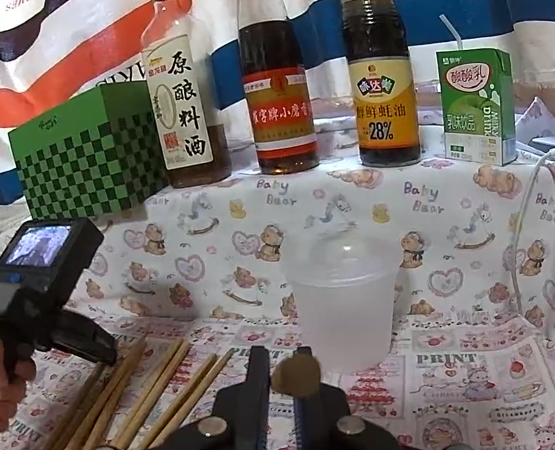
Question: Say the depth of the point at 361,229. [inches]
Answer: It's 12.4 in away.

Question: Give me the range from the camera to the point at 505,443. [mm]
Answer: Maybe 162 mm.

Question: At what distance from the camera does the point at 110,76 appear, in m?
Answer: 0.436 m or so.

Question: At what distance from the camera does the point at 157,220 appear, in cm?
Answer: The depth is 36.2 cm.

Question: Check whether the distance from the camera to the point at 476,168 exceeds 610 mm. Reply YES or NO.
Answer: NO

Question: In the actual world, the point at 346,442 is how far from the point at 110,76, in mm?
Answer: Roughly 519 mm.

